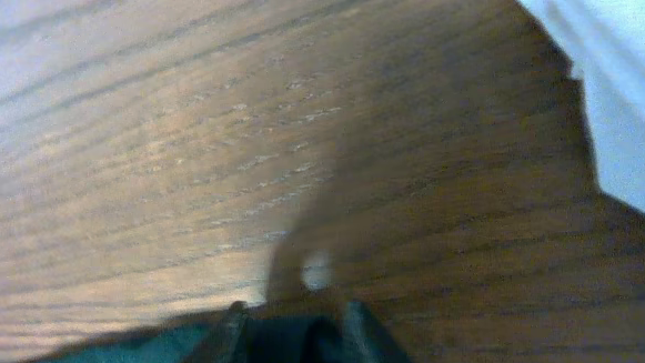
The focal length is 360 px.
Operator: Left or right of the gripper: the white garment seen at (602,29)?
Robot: right
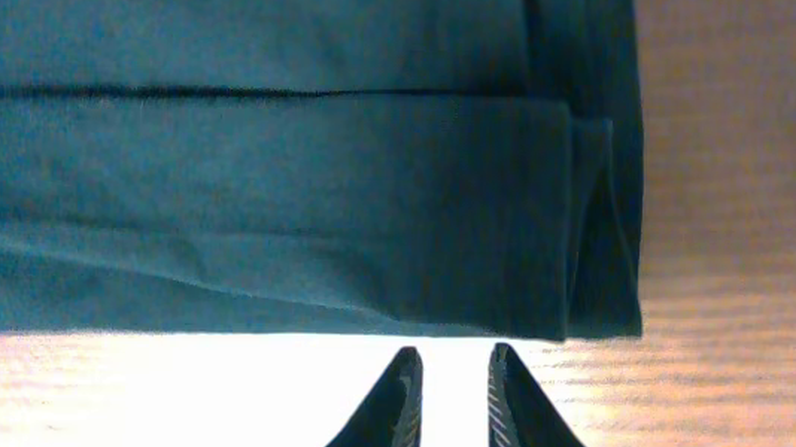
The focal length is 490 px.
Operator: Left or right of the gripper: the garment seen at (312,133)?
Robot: left
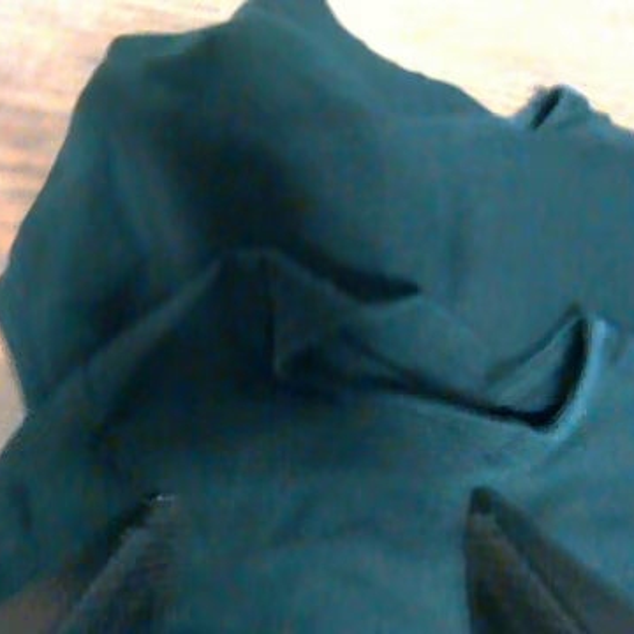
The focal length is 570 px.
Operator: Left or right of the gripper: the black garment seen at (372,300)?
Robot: right
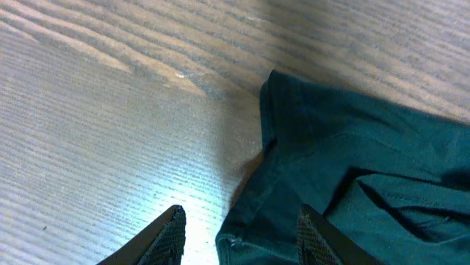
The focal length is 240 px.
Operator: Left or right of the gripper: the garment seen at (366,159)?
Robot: right
